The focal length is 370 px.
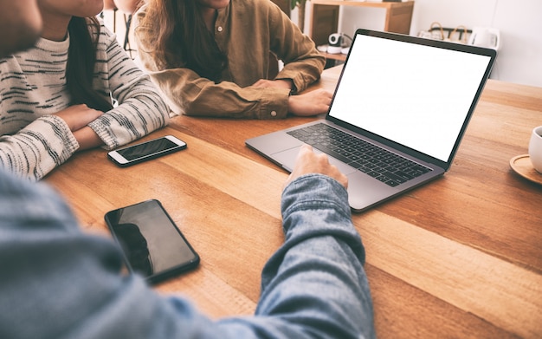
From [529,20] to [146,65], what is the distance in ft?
8.42

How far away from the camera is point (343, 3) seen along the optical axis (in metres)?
2.71

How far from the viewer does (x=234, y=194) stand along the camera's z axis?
676 mm

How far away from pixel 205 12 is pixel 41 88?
2.11ft

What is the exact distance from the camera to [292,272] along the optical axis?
15.7 inches

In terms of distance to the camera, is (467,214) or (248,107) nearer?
(467,214)

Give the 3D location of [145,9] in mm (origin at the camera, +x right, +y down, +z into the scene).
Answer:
(-419, -533, 1218)

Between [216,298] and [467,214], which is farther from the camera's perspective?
[467,214]

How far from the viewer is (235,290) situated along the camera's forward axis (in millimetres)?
466

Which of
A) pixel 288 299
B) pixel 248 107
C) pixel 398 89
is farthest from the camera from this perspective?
pixel 248 107

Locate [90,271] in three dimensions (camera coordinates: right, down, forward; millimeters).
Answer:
(-106, 60, 216)

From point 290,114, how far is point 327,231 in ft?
2.17

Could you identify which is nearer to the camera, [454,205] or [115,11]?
[454,205]

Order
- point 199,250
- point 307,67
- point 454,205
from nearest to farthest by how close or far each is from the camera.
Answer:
point 199,250 < point 454,205 < point 307,67

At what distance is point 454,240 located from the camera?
55cm

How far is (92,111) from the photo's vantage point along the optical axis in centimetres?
92

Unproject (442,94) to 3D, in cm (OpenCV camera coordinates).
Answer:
(35, -15, 75)

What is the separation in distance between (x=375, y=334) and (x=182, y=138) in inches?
26.7

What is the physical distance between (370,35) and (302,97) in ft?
0.83

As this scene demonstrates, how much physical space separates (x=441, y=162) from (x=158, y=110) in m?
0.70

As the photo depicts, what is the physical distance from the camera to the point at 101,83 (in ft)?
3.53

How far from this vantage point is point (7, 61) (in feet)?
2.79

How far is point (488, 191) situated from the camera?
27.0 inches
